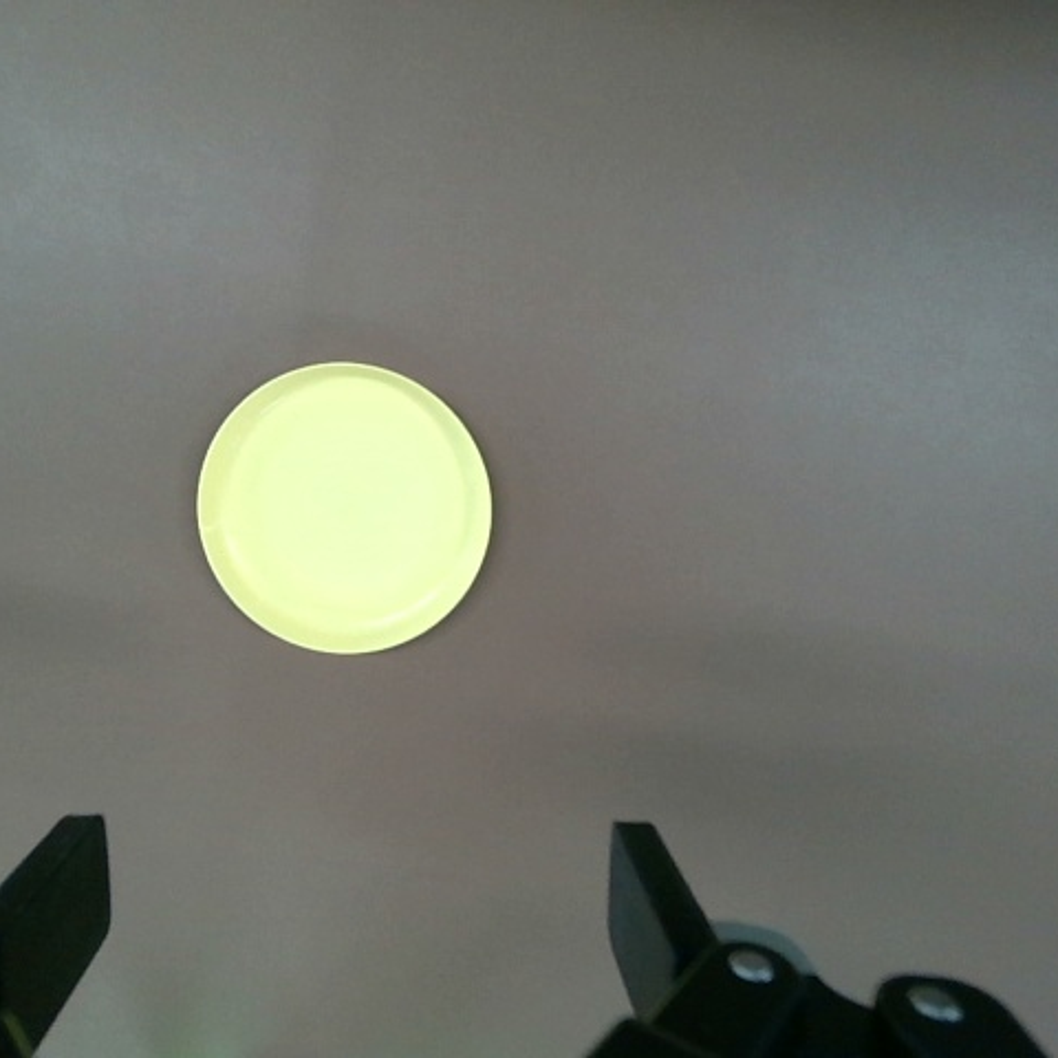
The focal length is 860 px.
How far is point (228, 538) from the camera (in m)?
0.551
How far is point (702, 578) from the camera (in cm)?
55.7
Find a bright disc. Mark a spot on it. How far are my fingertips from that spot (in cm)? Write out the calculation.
Where the fingertips would meet: pixel (368, 843), depth ~ 16.4 cm
Bright disc: pixel (347, 508), depth ~ 55.0 cm
Ahead = object depth - fingertip depth = 55.0 - 16.4 = 38.6 cm
Right of the fingertips ~ -3.9 cm
Down from the fingertips ~ -7.5 cm
Total distance = sqrt(ahead**2 + right**2 + down**2) = sqrt(38.6**2 + (-3.9)**2 + (-7.5)**2) = 39.5 cm
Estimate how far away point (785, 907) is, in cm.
59.4
